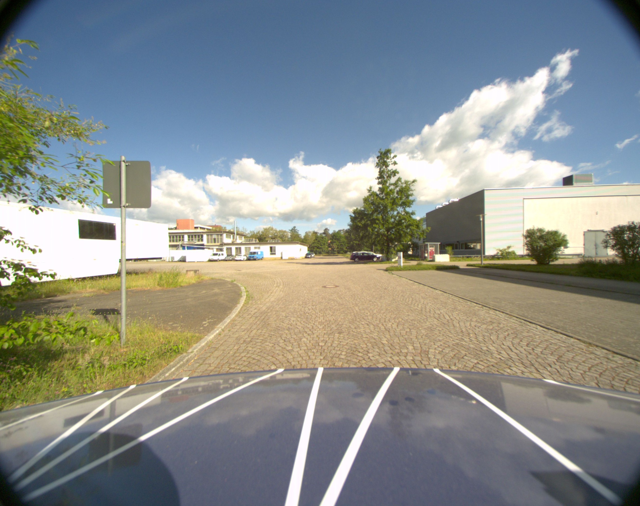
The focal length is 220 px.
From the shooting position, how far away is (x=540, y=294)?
746cm

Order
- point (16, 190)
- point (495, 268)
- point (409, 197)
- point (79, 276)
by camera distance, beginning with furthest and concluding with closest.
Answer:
point (409, 197)
point (495, 268)
point (79, 276)
point (16, 190)

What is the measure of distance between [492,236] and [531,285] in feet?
74.0

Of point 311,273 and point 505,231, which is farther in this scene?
point 505,231

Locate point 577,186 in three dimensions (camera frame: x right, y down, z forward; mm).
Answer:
(30447, -8177, 26668)

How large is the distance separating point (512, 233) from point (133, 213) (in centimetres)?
3543

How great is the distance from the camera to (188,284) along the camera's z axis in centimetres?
1147

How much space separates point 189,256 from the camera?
49.7 meters

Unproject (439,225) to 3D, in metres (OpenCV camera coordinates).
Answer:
(20.70, -5.22, 39.37)

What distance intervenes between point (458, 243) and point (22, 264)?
156ft

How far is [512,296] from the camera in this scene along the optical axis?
718cm

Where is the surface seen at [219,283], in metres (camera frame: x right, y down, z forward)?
(-5.71, 1.56, 12.62)

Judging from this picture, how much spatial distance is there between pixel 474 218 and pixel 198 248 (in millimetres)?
53096

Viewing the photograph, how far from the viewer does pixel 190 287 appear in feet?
36.3

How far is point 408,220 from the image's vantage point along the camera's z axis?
77.4 ft

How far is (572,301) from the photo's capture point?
630 cm

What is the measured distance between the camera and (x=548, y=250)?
15.7 m

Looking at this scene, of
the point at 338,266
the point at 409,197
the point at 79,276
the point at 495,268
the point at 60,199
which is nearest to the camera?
the point at 60,199

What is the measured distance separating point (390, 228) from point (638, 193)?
97.6 ft

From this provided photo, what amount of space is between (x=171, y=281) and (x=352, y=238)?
4603cm

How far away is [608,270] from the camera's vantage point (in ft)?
32.4

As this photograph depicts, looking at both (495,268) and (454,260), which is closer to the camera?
(495,268)

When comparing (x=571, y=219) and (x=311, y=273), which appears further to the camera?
(x=571, y=219)
